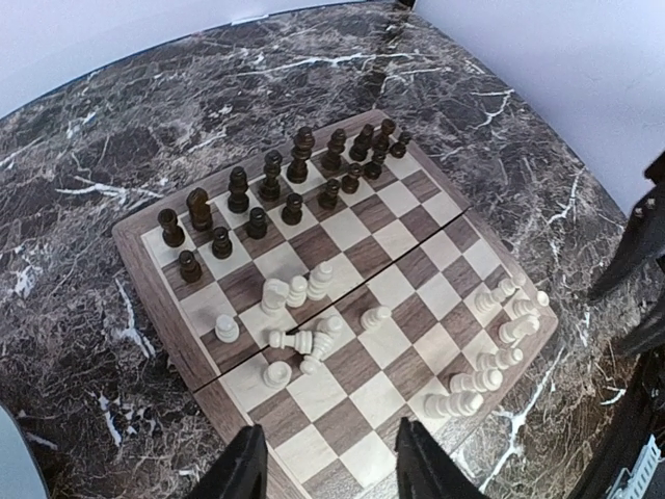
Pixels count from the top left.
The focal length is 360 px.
Question: Which side of the fingers is the white pawn @ x=375, y=316 on, and how far over?
(A) right: 3.1 cm
(B) left: 3.1 cm
Answer: A

Question: How far do I shift left or right to line up with the chessboard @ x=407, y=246?
(A) right: 6.5 cm
(B) left: 6.5 cm
Answer: A

Question: What's the depth of the chessboard in this frame?
(A) 42.3 cm
(B) 28.7 cm
Answer: B

